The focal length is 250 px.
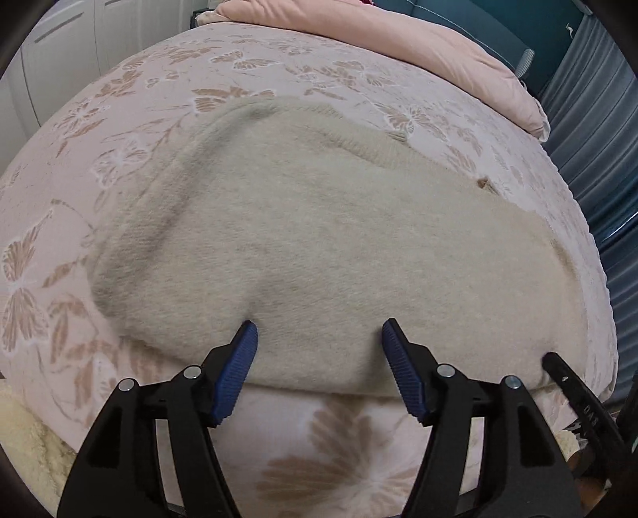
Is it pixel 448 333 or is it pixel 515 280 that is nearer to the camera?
pixel 448 333

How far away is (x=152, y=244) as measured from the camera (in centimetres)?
11.2

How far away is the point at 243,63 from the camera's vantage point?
1.027 feet

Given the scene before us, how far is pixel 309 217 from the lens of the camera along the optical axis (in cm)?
15.0

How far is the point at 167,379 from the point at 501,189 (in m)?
0.50

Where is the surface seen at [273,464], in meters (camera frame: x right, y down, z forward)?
(-0.026, 0.119, 0.103)

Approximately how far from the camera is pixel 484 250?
184mm

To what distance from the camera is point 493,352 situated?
139 millimetres

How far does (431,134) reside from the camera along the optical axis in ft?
1.09

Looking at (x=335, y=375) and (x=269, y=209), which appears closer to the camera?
(x=335, y=375)

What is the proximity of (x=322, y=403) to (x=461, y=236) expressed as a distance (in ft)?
0.55

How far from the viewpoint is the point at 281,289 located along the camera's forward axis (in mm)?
127

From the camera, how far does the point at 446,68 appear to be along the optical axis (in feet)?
2.08

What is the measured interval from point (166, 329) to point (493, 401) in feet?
0.48

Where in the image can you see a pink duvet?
(419, 44)

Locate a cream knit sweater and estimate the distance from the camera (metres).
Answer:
[311,239], 0.143 metres

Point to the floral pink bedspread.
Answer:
[120, 132]

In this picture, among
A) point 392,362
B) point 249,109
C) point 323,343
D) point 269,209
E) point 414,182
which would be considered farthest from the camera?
point 414,182

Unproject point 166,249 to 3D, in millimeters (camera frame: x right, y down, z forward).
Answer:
(-84, -5, 117)

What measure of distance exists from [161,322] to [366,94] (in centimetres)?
42.5
